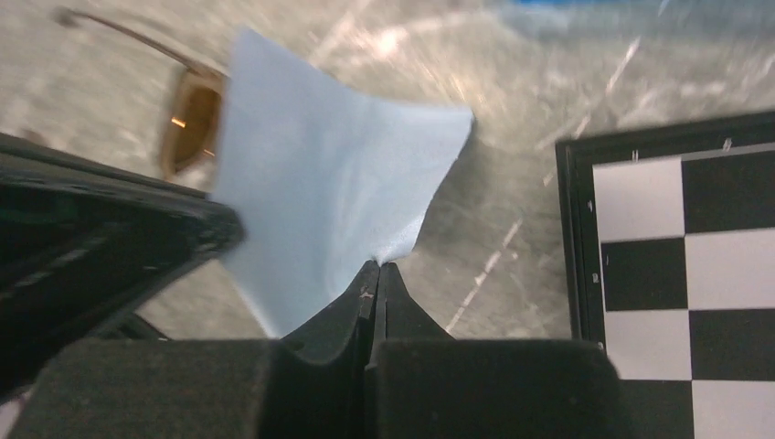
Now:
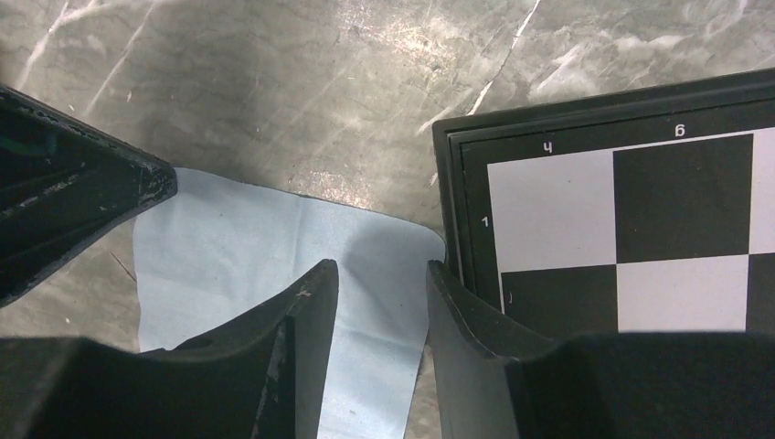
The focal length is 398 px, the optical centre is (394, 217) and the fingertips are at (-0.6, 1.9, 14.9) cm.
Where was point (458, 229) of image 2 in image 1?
[571, 214]
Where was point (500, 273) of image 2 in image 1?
[600, 243]
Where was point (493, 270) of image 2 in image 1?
[595, 241]
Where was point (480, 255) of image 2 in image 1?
[585, 230]
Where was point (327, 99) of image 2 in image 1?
[473, 124]
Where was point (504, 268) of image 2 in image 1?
[603, 240]
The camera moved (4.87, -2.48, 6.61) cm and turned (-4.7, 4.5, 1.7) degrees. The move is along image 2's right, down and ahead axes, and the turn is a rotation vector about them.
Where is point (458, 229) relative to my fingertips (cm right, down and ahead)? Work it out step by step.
Match in image 1: (571, 214)
Lens distortion: small
Without the rotation = (571, 214) rotated by (4.7, -4.5, -1.7) degrees = (535, 177)
Shift in x = 535 − 458 = 77 px
Pixels from centre = 535 − 394 = 141 px
Depth = (focal length × move right − pixels from centre × move ahead) ÷ shift = (398 × 4.87 − 141 × 6.61) ÷ 77 = (1938.26 − 932.01) ÷ 77 = 1006.25 ÷ 77 = 13.1 cm
Right of the camera = (x − centre x) × depth ÷ focal length = (458 − 394) × 13.1 ÷ 398 = 2.1 cm
Down from the camera = (y − centre y) × depth ÷ focal length = (229 − 217) × 13.1 ÷ 398 = 0.4 cm
Offset = (right, down, depth) − fingertips = (2.1, 0.4, 13.1) − (-0.6, 1.9, 14.9) = (2.7, -1.5, -1.8) cm
Is that point where the fingertips would close? no
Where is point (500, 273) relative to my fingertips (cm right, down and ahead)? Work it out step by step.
Match in image 1: (600, 243)
Lens distortion: small
Without the rotation = (600, 243) rotated by (4.7, -4.5, -1.7) degrees = (562, 205)
Shift in y = 205 − 273 = -68 px
Pixels from centre = 205 − 217 = -12 px
Depth = (focal length × move down − pixels from centre × move ahead) ÷ shift = (398 × (-2.48) − (-12) × 6.61) ÷ (-68) = (-987.04 − (-79.32)) ÷ (-68) = -907.72 ÷ (-68) = 13.3 cm
Right of the camera = (x − centre x) × depth ÷ focal length = (500 − 394) × 13.3 ÷ 398 = 3.5 cm
Down from the camera = (y − centre y) × depth ÷ focal length = (273 − 217) × 13.3 ÷ 398 = 1.9 cm
Offset = (right, down, depth) − fingertips = (3.5, 1.9, 13.3) − (-0.6, 1.9, 14.9) = (4.1, 0.0, -1.6) cm
Is that point where the fingertips would close? maybe
